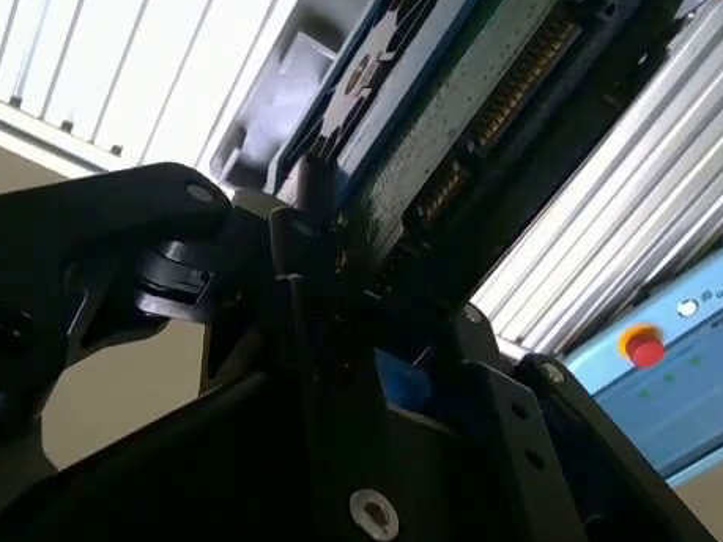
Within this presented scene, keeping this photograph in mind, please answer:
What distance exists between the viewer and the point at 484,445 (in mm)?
93

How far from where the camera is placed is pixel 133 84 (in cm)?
46.2

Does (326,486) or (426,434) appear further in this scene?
(426,434)

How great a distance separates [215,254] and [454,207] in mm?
44

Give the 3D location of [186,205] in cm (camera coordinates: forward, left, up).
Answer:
(10.5, 3.0, 1.1)

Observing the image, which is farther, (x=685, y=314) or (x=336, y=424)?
(x=685, y=314)

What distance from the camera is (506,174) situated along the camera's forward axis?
109 millimetres

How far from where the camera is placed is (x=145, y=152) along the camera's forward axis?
49.2 cm

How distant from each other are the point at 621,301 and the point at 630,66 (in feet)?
1.695

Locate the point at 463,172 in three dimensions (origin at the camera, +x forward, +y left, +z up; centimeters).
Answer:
(11.0, -1.8, 1.7)

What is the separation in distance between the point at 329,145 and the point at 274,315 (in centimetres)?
8.1

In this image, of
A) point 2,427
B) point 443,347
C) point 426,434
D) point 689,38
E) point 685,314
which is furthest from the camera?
point 685,314

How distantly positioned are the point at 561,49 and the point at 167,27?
1.333 ft

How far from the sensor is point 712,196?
0.523 metres

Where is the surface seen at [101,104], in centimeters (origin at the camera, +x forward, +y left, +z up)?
(47.0, 20.2, 12.9)

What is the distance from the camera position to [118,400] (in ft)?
5.785

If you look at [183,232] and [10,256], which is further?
[183,232]

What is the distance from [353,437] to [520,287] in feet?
1.672

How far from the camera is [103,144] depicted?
1.600 ft

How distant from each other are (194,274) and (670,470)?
67.2cm

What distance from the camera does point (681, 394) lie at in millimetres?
601

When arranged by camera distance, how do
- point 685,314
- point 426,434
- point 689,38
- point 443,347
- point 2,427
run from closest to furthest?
point 2,427, point 426,434, point 443,347, point 689,38, point 685,314

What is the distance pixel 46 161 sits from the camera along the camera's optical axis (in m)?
0.491
